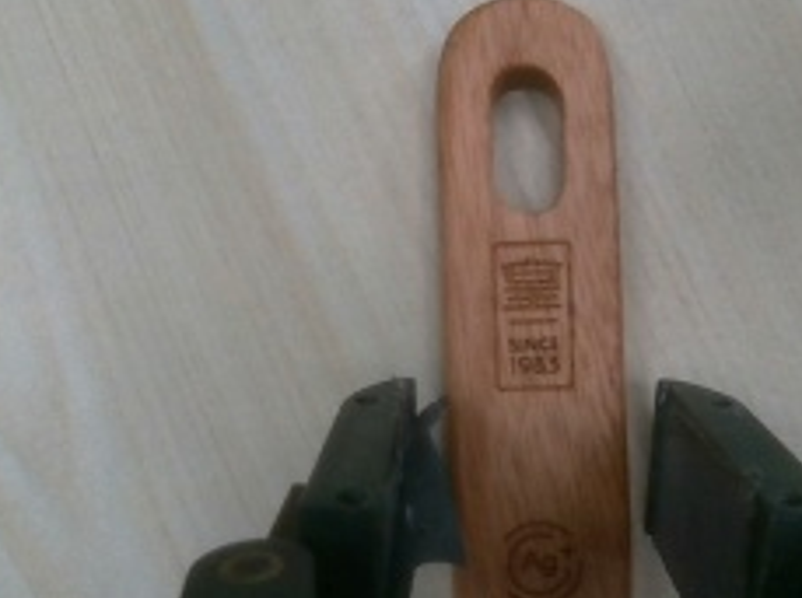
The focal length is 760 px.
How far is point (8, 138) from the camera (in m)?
0.113
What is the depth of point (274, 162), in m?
0.113
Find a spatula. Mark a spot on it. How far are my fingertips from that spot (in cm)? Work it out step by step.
Where the fingertips would meet: at (524, 432), depth ≈ 11.2 cm
Spatula: at (534, 372), depth ≈ 10.4 cm
Ahead = object depth - fingertip depth = 10.4 - 11.2 = -0.8 cm
Right of the fingertips ≈ 0.1 cm
Down from the fingertips ≈ -0.9 cm
Distance = √(ahead² + right² + down²) = √((-0.8)² + 0.1² + (-0.9)²) = 1.2 cm
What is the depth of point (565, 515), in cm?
10.4
